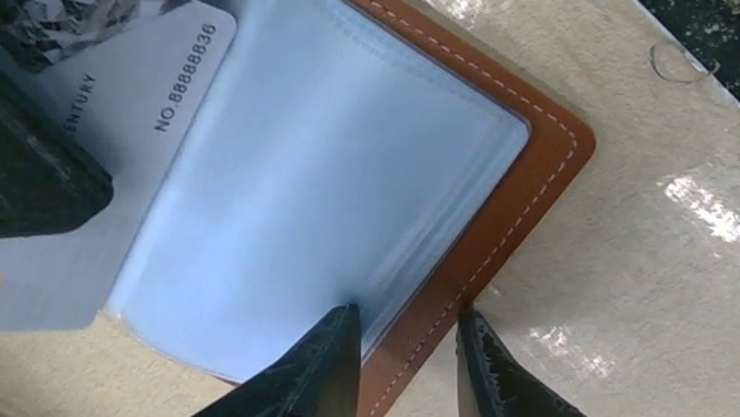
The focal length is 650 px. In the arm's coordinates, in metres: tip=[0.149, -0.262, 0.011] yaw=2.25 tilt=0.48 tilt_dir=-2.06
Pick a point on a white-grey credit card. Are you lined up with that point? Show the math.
White-grey credit card: pixel (106, 45)
Going straight down, the gripper lands at: (410, 317)
Offset right in the image ≈ -0.051 m
Offset up in the image ≈ 0.063 m
Image right, in the arm's axes = (cos(yaw), sin(yaw)) = (cos(2.25), sin(2.25)) = (-0.628, 0.778)
Image up, in the arm's axes = (-sin(yaw), cos(yaw)) = (-0.778, -0.628)
Move = offset right × image right + offset up × image up = -0.051 × (-0.628, 0.778) + 0.063 × (-0.778, -0.628) = (-0.017, -0.079) m
Goal = tip + move = (0.149, -0.262) + (-0.017, -0.079) = (0.132, -0.341) m
Length of the move = √((-0.017)² + (-0.079)²) = 0.081 m
Lined up (within 0.02 m)? 0.081 ≥ 0.02, so no
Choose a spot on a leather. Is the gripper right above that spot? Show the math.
Leather: pixel (552, 158)
Going straight down, the gripper lands at: (410, 317)
Offset right in the image ≈ 0.030 m
Offset up in the image ≈ 0.040 m
Image right, in the arm's axes = (cos(yaw), sin(yaw)) = (cos(2.25), sin(2.25)) = (-0.628, 0.778)
Image up, in the arm's axes = (-sin(yaw), cos(yaw)) = (-0.778, -0.628)
Move = offset right × image right + offset up × image up = 0.030 × (-0.628, 0.778) + 0.040 × (-0.778, -0.628) = (-0.050, -0.002) m
Goal = tip + move = (0.149, -0.262) + (-0.050, -0.002) = (0.099, -0.264) m
Length of the move = √((-0.050)² + (-0.002)²) = 0.050 m
Lined up (within 0.02 m)? 0.050 ≥ 0.02, so no
